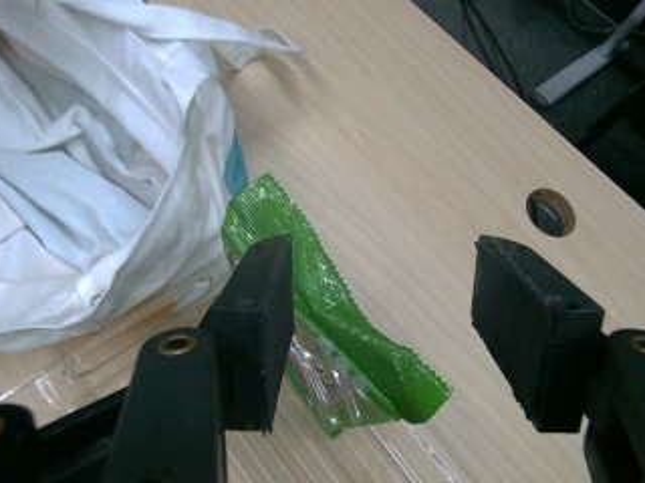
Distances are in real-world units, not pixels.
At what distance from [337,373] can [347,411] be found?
0.110 ft

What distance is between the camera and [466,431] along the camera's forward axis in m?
0.30

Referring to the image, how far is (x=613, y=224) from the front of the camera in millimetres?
390

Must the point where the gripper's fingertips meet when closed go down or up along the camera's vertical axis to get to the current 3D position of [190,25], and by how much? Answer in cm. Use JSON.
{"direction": "up", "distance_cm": 15.4}

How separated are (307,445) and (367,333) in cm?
15.5

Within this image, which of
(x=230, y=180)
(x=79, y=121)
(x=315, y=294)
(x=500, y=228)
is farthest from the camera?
(x=500, y=228)

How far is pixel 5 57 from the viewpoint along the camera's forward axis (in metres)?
0.35

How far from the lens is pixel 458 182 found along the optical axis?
381mm

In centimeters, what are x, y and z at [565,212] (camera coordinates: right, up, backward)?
(22.2, 2.7, -38.7)

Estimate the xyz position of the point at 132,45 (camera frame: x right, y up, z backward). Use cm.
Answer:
(-12.1, 12.6, -28.5)

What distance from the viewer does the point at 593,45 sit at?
143.5 cm

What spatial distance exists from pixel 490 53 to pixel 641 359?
4.950 feet

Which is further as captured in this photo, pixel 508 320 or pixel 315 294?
pixel 315 294

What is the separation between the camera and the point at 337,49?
42.2 cm

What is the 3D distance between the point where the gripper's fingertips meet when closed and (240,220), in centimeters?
8.9

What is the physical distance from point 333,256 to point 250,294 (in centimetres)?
26.0

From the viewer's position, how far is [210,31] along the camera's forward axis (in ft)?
0.99

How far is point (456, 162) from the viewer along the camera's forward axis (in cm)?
39.0

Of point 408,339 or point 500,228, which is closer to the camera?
point 408,339

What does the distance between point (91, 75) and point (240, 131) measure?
0.11 m

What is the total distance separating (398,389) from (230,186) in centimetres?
17.5

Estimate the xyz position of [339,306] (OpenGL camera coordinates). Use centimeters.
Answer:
(0.7, -2.6, -17.1)

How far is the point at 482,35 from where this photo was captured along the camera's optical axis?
1.38 m

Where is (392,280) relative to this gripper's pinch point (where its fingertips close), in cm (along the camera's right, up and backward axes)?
(3.9, -2.2, -22.4)

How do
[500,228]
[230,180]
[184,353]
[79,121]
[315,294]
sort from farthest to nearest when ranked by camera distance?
[500,228]
[79,121]
[230,180]
[315,294]
[184,353]

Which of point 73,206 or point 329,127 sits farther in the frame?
point 329,127

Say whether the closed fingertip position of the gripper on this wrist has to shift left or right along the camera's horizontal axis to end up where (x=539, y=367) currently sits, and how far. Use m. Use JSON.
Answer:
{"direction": "right", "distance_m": 0.023}
